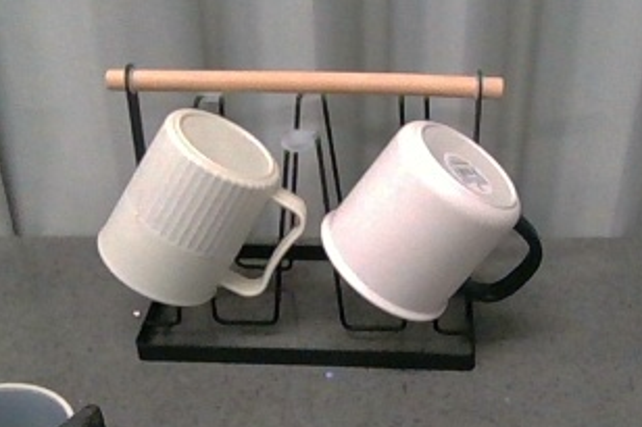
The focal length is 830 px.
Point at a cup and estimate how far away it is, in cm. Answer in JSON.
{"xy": [205, 180], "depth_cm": 46.6}
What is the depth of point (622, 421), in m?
0.508
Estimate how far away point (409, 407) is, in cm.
51.9
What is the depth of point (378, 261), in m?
0.477
